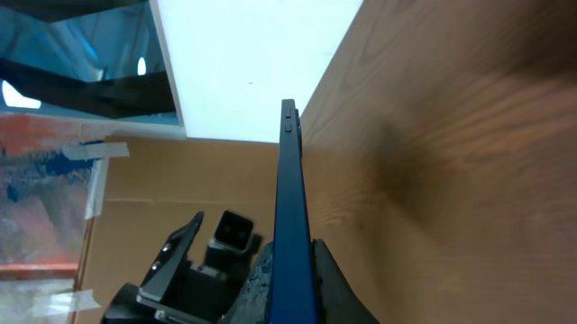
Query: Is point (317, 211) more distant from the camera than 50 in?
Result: No.
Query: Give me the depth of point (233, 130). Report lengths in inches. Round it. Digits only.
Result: 38
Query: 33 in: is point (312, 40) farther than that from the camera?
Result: No.
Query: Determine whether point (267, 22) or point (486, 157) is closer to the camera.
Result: point (486, 157)
